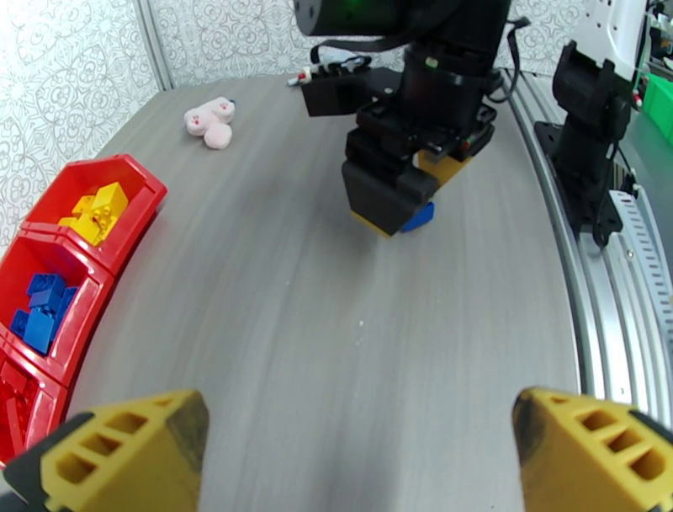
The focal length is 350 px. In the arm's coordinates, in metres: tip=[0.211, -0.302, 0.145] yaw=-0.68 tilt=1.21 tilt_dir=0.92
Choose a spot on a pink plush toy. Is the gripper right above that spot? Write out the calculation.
Pink plush toy: pixel (206, 121)
Where the gripper would land: (374, 464)
Offset right in the picture ~ -0.207 m
Offset up in the picture ~ 0.386 m
Picture right, in the arm's axes = (cos(yaw), sin(yaw)) = (cos(-0.68), sin(-0.68)) = (0.778, -0.629)
Picture up, in the arm's axes = (-sin(yaw), cos(yaw)) = (0.629, 0.778)
Move = offset right * picture right + offset up * picture up = -0.207 * (0.778, -0.629) + 0.386 * (0.629, 0.778) = (0.082, 0.431) m
Target = tip + move = (0.211, -0.302) + (0.082, 0.431) = (0.293, 0.129) m
Length of the move = sqrt(0.082**2 + 0.431**2) = 0.439 m
Lined up (within 0.02 m)? 0.439 >= 0.02, so no
